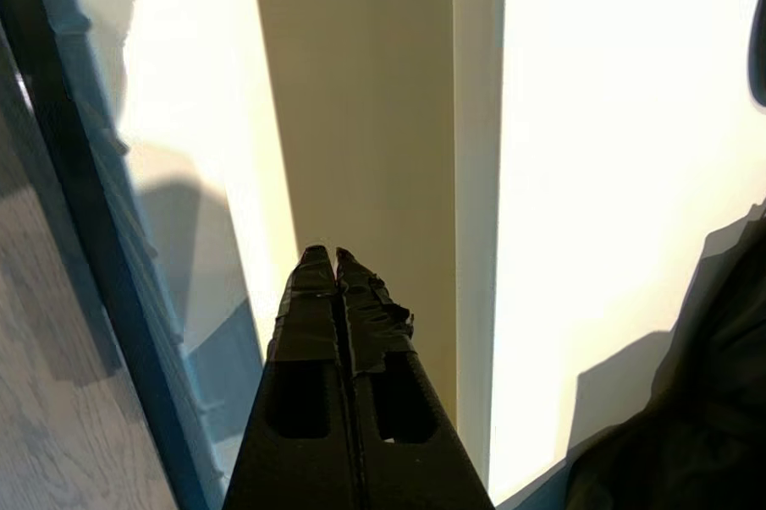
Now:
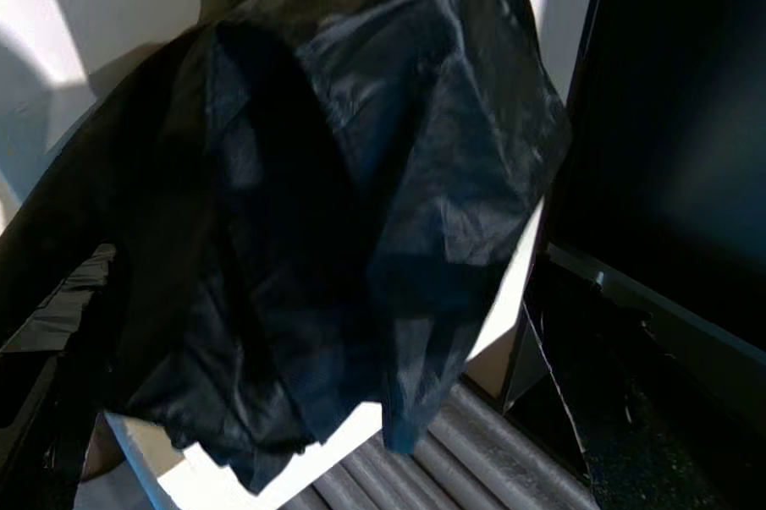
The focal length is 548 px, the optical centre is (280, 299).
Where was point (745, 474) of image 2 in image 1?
on the gripper
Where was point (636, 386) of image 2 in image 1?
on the gripper
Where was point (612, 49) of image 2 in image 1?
out of view
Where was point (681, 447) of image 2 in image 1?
on the gripper
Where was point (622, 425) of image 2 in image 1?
on the gripper
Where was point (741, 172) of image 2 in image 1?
out of view
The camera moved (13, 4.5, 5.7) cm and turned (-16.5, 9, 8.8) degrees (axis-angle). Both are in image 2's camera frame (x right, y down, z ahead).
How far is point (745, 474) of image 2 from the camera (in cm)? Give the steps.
Same point in image 1: it moves with the camera, so can't triangulate
Estimated depth ≈ 6.8 cm
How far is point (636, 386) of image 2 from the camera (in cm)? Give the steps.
Same point in image 1: it moves with the camera, so can't triangulate
Estimated depth ≈ 8.3 cm
